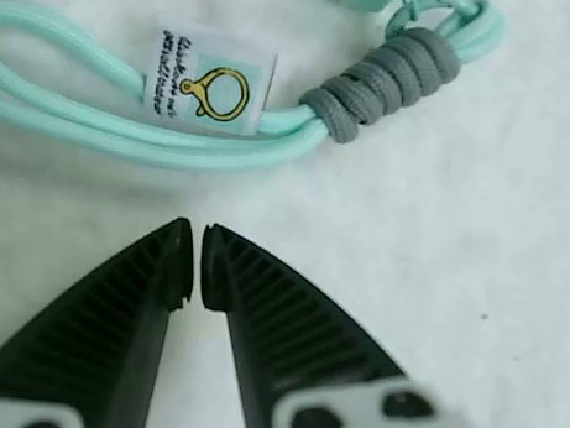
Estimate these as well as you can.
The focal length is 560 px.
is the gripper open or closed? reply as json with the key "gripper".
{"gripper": "closed"}

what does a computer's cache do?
it keeps often-used data close at hand so it can be fetched faster.

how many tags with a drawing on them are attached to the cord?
there is one tag with a drawing on it.

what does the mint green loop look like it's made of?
smooth woven cord

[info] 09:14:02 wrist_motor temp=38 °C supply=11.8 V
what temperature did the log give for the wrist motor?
38 °c

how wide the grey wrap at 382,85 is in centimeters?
1.7

